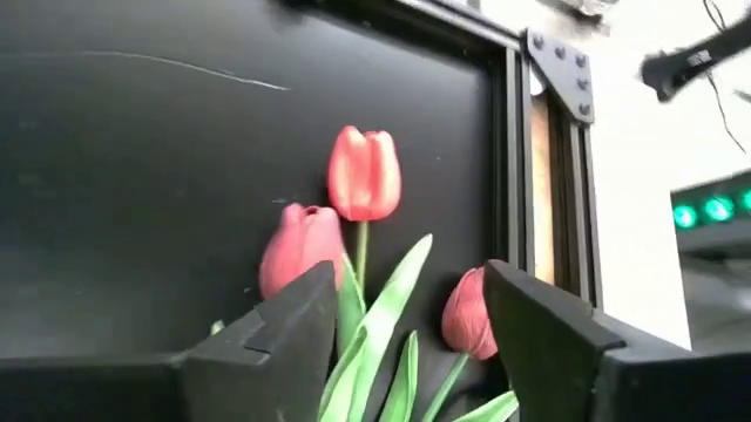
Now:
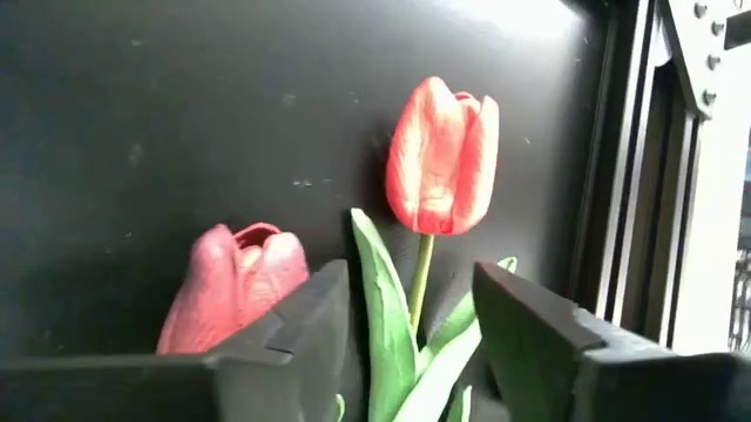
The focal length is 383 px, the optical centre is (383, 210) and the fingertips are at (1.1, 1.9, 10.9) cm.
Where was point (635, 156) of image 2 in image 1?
[525, 160]
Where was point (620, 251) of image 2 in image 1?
[524, 230]
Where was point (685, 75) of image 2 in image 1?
[559, 98]
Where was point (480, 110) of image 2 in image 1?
[380, 141]
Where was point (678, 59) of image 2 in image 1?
[550, 87]
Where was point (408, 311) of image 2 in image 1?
[353, 270]
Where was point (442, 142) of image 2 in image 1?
[359, 163]
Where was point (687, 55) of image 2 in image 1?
[556, 84]
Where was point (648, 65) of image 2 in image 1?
[523, 95]
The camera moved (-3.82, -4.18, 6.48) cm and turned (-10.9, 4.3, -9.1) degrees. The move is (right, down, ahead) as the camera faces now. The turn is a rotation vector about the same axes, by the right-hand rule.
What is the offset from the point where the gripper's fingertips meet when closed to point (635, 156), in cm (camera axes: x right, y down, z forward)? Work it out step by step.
In image 1: (525, 160)
Lens distortion: small
Without the rotation = (525, 160) rotated by (10.9, -4.3, 9.1) degrees = (510, 107)
Disparity in x = 510 − 635 = -125 px
Pixels from centre = 510 − 383 = 127 px
Depth = (focal length × move right − pixels from centre × move ahead) ÷ disparity = (383 × (-3.82) − 127 × 6.48) ÷ (-125) = (-1463.06 − 822.96) ÷ (-125) = -2286.02 ÷ (-125) = 18.3 cm
Right of the camera = (x − centre x) × depth ÷ focal length = (635 − 383) × 18.3 ÷ 383 = 12.0 cm
Down from the camera = (y − centre y) × depth ÷ focal length = (156 − 210) × 18.3 ÷ 383 = -2.6 cm
Offset = (right, down, depth) − fingertips = (12.0, -2.6, 18.3) − (1.1, 1.9, 10.9) = (10.9, -4.5, 7.4) cm
Would closing now pinch that exact spot? no
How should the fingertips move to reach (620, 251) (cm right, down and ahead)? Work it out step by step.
In image 1: (524, 230)
Lens distortion: small
Without the rotation = (524, 230) rotated by (10.9, -4.3, 9.1) degrees = (494, 177)
Disparity in x = 494 − 620 = -126 px
Pixels from centre = 494 − 383 = 111 px
Depth = (focal length × move right − pixels from centre × move ahead) ÷ disparity = (383 × (-3.82) − 111 × 6.48) ÷ (-126) = (-1463.06 − 719.28) ÷ (-126) = -2182.34 ÷ (-126) = 17.3 cm
Right of the camera = (x − centre x) × depth ÷ focal length = (620 − 383) × 17.3 ÷ 383 = 10.7 cm
Down from the camera = (y − centre y) × depth ÷ focal length = (251 − 210) × 17.3 ÷ 383 = 1.9 cm
Offset = (right, down, depth) − fingertips = (10.7, 1.9, 17.3) − (1.1, 1.9, 10.9) = (9.6, 0.0, 6.4) cm
Would closing now pinch that exact spot? no
